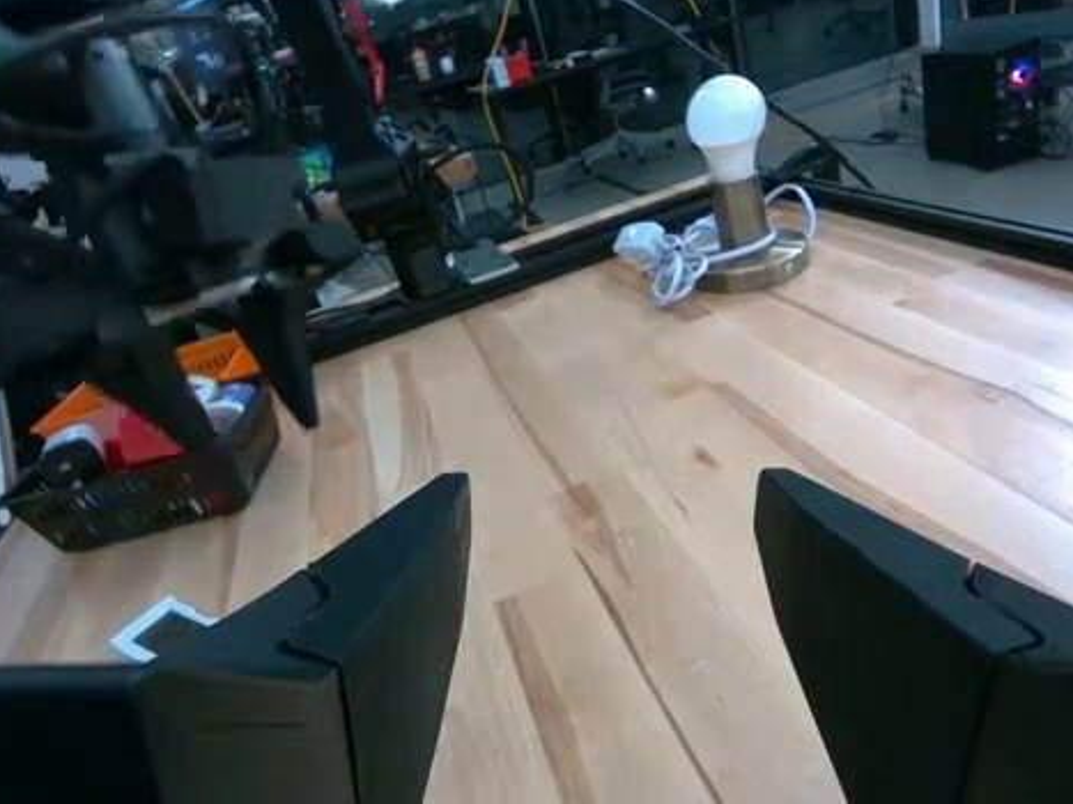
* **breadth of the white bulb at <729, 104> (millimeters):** 56
